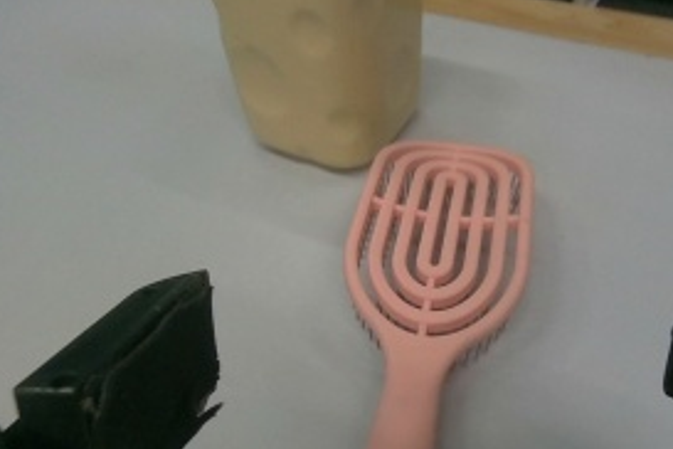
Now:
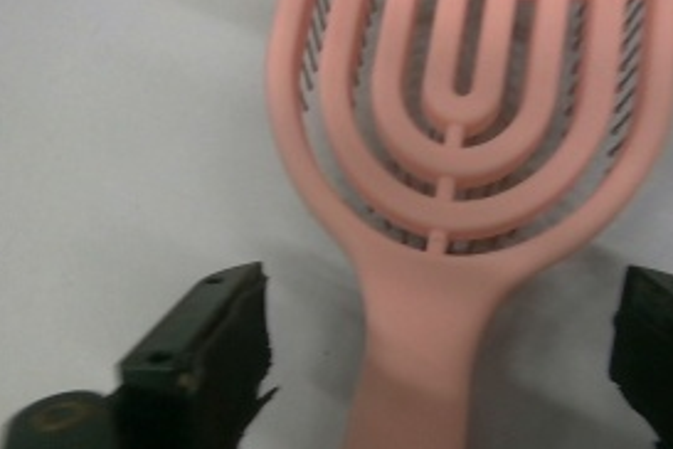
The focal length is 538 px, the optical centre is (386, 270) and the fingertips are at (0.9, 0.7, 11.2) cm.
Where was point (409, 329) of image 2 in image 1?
[407, 371]
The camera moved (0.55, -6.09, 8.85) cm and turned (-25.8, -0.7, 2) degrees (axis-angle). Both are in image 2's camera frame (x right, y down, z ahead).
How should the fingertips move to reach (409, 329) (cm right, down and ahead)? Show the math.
In image 1: (407, 371)
Lens distortion: small
Without the rotation = (407, 371) rotated by (25.8, 0.7, -2) degrees = (413, 123)
Parallax in y = 123 - 329 = -206 px
Pixels from centre = 123 - 270 = -147 px
Depth = (focal length * move down - pixels from centre * move ahead) / parallax = (538 * (-6.09) - (-147) * 8.85) / (-206) = (-3276.42 - (-1300.95)) / (-206) = -1975.47 / (-206) = 9.6 cm
Right of the camera = (x - centre x) * depth / focal length = (409 - 386) * 9.6 / 538 = 0.4 cm
Down from the camera = (y - centre y) * depth / focal length = (329 - 270) * 9.6 / 538 = 1.1 cm
Offset = (right, down, depth) - fingertips = (0.4, 1.1, 9.6) - (0.9, 0.7, 11.2) = (-0.5, 0.4, -1.6) cm
Between the fingers? yes
